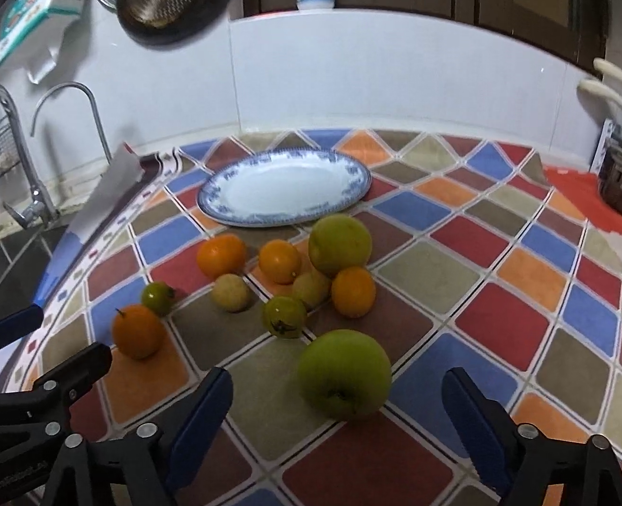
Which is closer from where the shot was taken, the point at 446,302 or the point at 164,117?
the point at 446,302

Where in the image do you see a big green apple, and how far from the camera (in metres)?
[344, 374], 0.122 metres

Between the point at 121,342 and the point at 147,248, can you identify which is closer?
the point at 121,342

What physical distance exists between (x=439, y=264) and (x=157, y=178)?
18.68 inches

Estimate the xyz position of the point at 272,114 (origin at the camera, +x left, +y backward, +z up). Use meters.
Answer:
(0.067, -0.449, 0.233)

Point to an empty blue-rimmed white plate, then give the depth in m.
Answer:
[283, 189], 0.361 m

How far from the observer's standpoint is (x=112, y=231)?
0.34m

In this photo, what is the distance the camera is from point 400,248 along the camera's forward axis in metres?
0.26

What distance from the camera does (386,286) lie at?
0.22 metres

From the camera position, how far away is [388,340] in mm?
183

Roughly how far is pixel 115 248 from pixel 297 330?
0.889 ft

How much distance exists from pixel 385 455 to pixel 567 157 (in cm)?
64.1

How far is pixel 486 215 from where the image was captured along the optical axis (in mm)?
299

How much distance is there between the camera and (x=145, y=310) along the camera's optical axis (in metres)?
0.18

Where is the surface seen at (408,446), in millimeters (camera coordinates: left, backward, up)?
(-51, -125, -104)

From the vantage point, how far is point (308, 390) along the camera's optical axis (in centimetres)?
13.1

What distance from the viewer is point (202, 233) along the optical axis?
0.30 m

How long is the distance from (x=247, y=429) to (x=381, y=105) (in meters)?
0.47

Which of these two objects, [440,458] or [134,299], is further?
[134,299]
